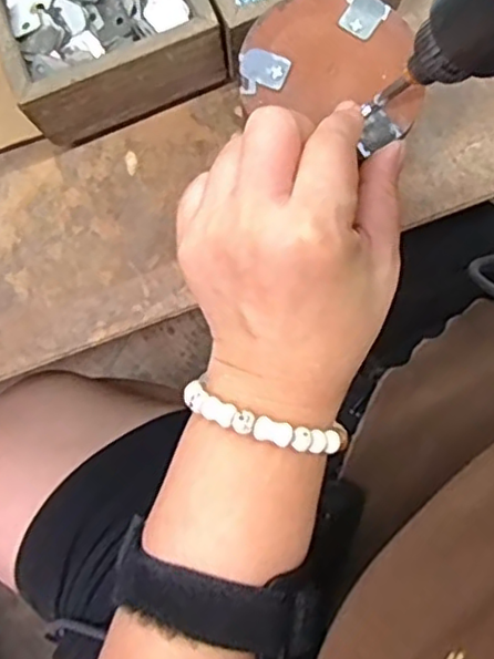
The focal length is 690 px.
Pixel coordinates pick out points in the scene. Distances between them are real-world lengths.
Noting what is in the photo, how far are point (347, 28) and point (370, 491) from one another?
209mm

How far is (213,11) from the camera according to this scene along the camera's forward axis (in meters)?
0.304

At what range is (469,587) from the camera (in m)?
0.203

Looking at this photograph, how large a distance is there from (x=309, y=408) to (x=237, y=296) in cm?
4.8

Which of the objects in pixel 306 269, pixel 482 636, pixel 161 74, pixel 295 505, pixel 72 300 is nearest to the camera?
pixel 482 636

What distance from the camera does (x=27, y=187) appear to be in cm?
37.9

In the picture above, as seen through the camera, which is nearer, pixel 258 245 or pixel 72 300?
pixel 258 245

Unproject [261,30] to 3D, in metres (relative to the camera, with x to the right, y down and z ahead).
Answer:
(0.006, -0.127, 0.277)

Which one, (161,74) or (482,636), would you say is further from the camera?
(161,74)

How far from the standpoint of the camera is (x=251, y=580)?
0.258m

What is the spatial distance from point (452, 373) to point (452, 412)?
0.064 feet

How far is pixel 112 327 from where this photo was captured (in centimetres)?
37.3

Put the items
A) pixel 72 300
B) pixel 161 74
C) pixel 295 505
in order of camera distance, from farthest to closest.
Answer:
1. pixel 72 300
2. pixel 161 74
3. pixel 295 505

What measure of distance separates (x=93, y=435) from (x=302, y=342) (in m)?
0.291

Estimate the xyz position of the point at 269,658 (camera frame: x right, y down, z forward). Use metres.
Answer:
(0.008, 0.110, 0.266)

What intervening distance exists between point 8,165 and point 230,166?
185 millimetres

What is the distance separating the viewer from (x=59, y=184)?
379 millimetres

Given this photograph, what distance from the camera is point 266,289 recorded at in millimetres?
240

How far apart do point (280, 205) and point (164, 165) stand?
0.546 ft

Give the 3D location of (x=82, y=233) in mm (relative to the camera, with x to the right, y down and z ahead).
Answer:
(-90, -54, 378)

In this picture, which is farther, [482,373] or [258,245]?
[482,373]

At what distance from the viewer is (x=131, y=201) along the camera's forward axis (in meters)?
0.378

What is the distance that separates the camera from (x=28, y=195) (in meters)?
0.379
